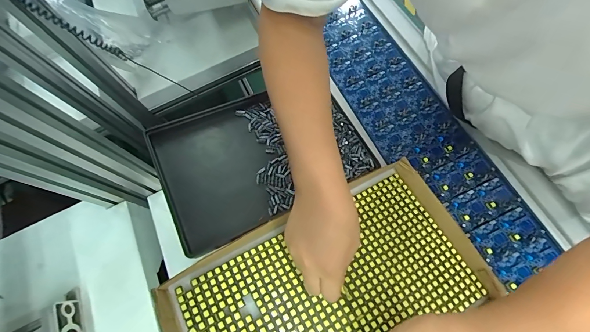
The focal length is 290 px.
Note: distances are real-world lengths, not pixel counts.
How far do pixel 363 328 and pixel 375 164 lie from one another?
213 mm

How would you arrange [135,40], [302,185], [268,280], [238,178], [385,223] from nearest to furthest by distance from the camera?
[302,185], [268,280], [385,223], [238,178], [135,40]

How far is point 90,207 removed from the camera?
59.9 centimetres

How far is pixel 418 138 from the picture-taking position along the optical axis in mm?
469

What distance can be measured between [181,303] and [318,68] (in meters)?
0.311

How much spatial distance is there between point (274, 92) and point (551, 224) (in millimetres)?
416

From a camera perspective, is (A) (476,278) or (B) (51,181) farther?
(B) (51,181)

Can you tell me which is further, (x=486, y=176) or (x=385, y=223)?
(x=486, y=176)

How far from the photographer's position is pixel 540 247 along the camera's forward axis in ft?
1.302

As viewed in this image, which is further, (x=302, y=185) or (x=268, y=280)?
(x=268, y=280)

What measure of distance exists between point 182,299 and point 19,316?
0.445 metres

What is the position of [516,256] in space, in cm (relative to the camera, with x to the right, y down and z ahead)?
(29.9, 12.2, 39.7)

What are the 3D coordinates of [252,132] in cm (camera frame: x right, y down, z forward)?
(-6.5, -5.1, 45.2)

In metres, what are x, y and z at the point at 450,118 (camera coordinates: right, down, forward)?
(0.251, -0.077, 0.473)

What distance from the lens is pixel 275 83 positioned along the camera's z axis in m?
0.338

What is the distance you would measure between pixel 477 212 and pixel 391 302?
0.617ft

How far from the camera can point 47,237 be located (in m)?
0.589

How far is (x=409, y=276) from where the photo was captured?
366 mm

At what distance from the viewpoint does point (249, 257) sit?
361 mm

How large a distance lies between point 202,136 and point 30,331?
453mm

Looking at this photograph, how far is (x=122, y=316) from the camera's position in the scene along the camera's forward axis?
0.558m

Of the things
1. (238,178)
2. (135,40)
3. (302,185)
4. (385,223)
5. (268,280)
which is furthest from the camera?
(135,40)

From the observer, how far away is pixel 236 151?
0.442 metres
